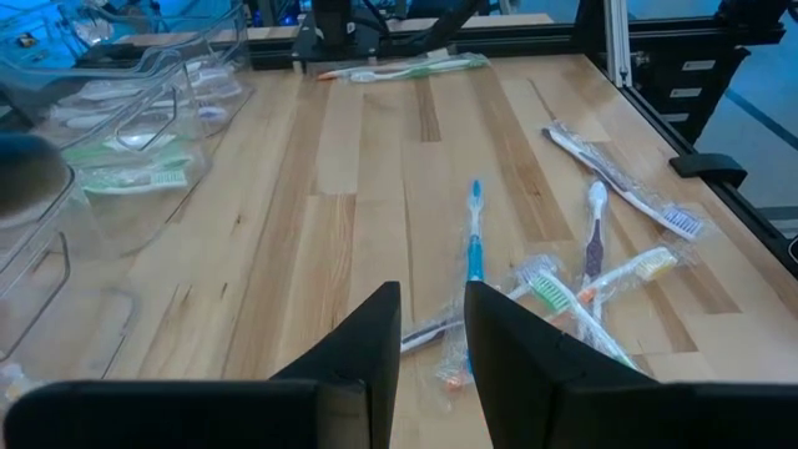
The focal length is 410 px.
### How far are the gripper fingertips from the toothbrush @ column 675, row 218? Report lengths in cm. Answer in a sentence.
The distance from the fingertips to the toothbrush @ column 675, row 218 is 29.4 centimetres.

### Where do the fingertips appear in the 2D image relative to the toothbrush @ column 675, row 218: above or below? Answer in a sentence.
The fingertips appear below the toothbrush @ column 675, row 218 in the 2D image.

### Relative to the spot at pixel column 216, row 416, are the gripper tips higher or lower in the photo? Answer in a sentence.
In the photo, the gripper tips appear higher than the spot at pixel column 216, row 416.

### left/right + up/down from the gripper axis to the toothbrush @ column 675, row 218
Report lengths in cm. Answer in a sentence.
The in-plane displacement from the gripper axis to the toothbrush @ column 675, row 218 amounts to 20.6 centimetres right and 4.6 centimetres down.

